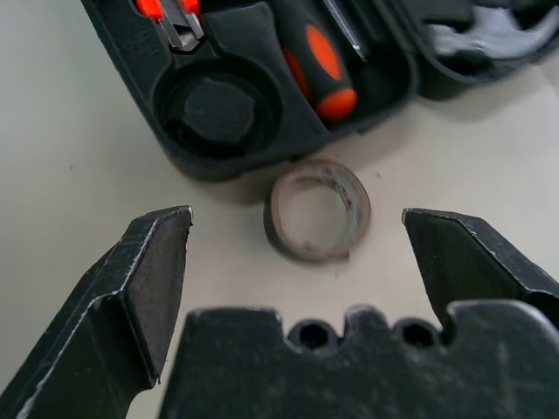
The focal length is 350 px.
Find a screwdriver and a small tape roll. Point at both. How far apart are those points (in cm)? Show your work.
Screwdriver: pixel (319, 70), depth ≈ 16.9 cm
Small tape roll: pixel (328, 174), depth ≈ 17.4 cm
Difference across the image ≈ 5.1 cm
Depth difference = 17.4 − 16.9 = 0.5 cm
Straight-line distance = √(difference across the image² + depth difference²) = √(5.1² + 0.5²) = 5.1 cm
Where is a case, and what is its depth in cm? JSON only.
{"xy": [225, 108], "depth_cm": 16.2}
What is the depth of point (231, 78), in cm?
16.6
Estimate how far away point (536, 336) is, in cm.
4.7
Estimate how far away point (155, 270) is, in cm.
7.1
